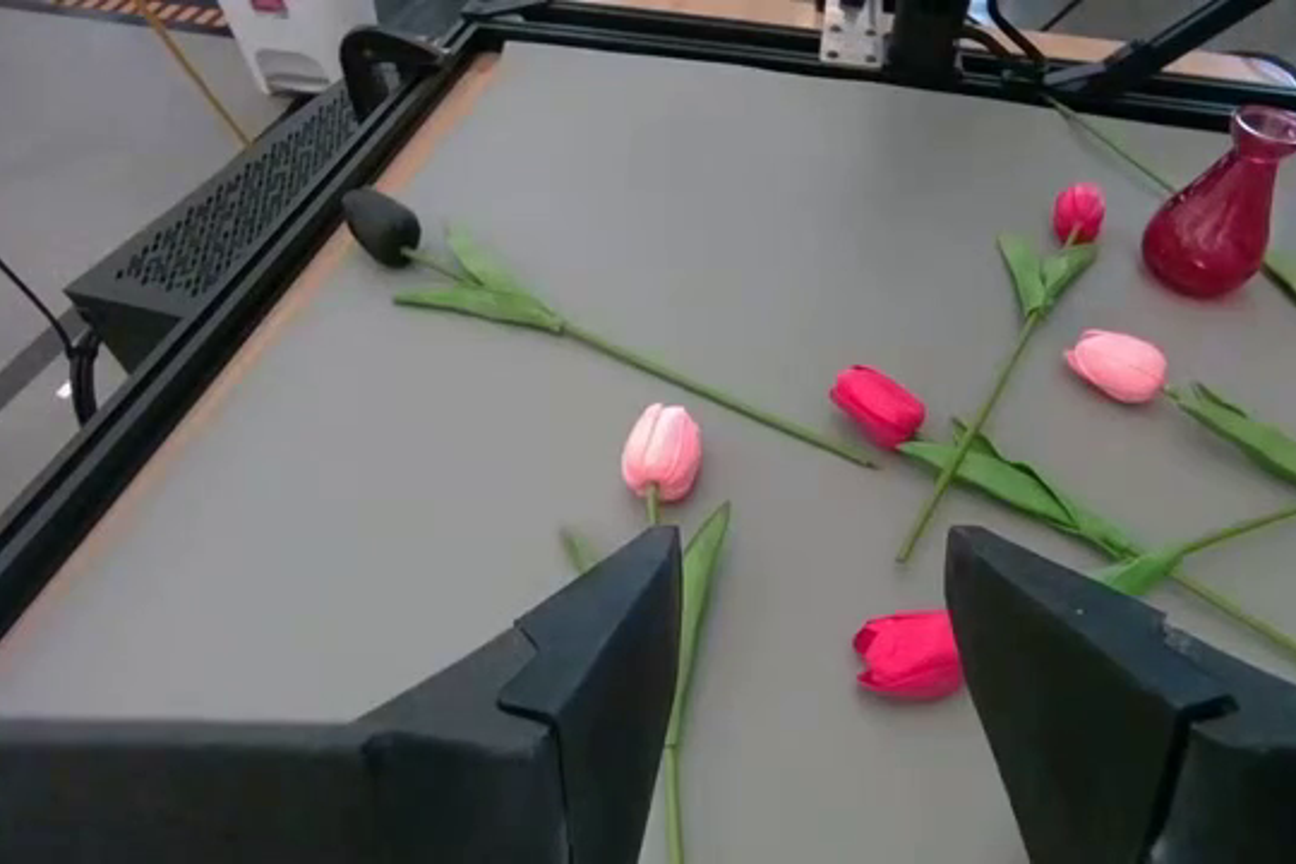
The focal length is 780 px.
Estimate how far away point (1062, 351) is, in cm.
43.2
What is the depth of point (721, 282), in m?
0.454
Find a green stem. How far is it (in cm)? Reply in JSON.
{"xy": [574, 332], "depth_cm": 41.7}
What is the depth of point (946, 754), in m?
0.285
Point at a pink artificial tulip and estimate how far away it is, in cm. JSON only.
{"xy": [1117, 361], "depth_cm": 39.9}
